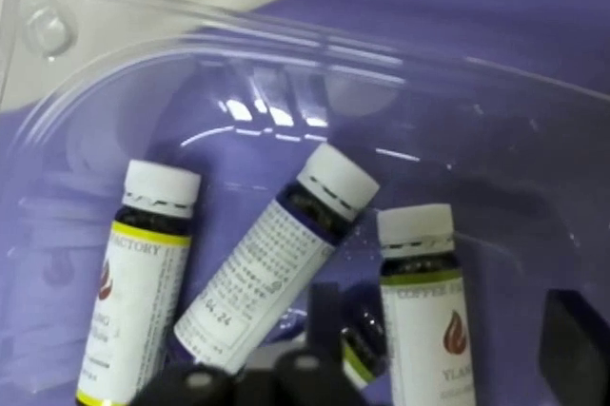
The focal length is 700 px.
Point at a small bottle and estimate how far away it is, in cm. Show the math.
Location: (151, 237)
Edge pixels: (99, 284), (176, 301)
Span in the image = √((176 - 99)² + (301 - 284)²) = 79 px
Actual span ≈ 2.4 cm
Depth = focal length × actual span / span in the image = 700 × 2.4 / 79 = 21.3 cm
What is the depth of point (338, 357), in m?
0.129
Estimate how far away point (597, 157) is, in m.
0.210
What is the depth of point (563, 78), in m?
0.210
